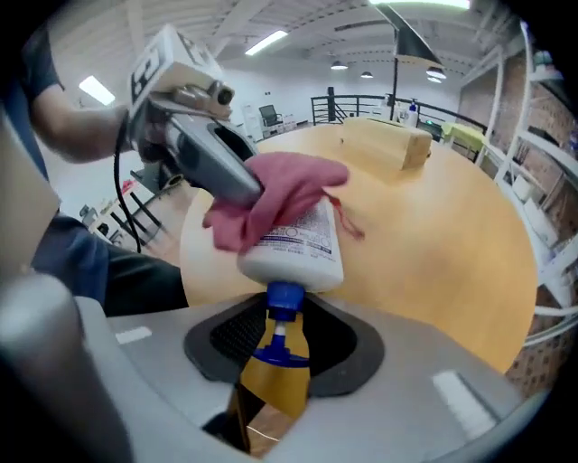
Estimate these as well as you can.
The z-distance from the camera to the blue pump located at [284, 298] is 9.6 cm.
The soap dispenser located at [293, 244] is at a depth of 10.4 cm.
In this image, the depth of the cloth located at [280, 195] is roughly 8.7 cm.
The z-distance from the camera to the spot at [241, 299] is 8.8 cm.
